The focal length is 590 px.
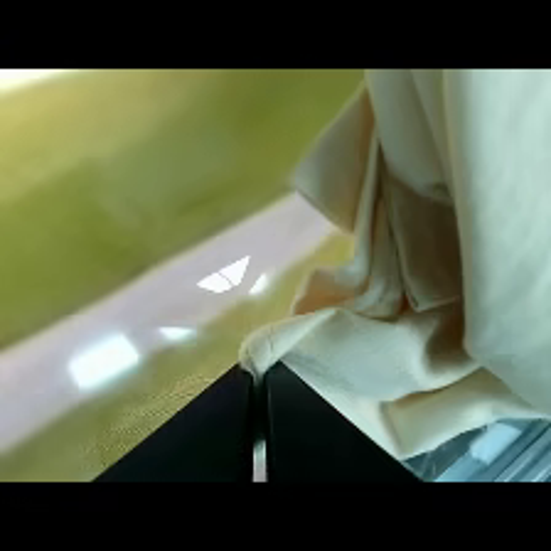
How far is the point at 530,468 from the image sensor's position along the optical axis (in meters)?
0.451
